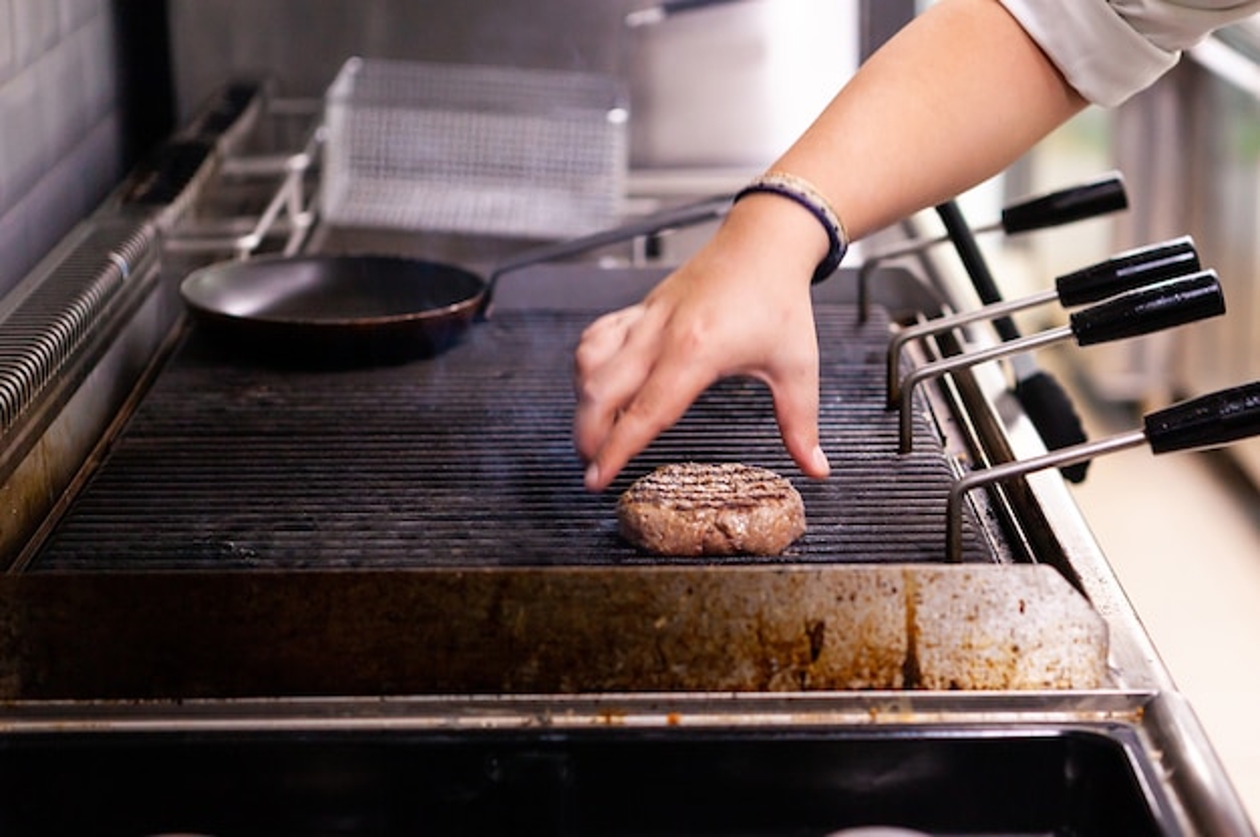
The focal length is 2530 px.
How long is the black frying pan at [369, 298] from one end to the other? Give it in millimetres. About 410 mm.
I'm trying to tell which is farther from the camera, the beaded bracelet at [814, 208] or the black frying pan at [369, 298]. The black frying pan is farther.
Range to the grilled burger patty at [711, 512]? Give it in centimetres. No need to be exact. Its depth is about 147 cm.
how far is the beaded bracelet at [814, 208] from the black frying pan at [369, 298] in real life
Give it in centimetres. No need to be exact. About 64 cm.
